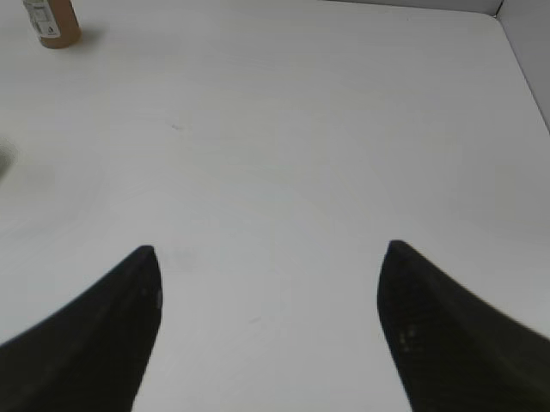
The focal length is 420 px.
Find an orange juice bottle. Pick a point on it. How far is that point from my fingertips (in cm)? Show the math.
Where the fingertips would meet: pixel (272, 278), depth ≈ 12.1 cm
Orange juice bottle: pixel (49, 25), depth ≈ 49.8 cm
Ahead = object depth - fingertip depth = 49.8 - 12.1 = 37.7 cm
Right of the fingertips ≈ -26.5 cm
Down from the fingertips ≈ -21.9 cm
Straight-line distance = √(ahead² + right² + down²) = √(37.7² + (-26.5)² + (-21.9)²) = 51.0 cm
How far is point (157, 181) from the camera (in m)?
0.40
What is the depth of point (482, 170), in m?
0.43
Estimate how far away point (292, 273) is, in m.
0.35
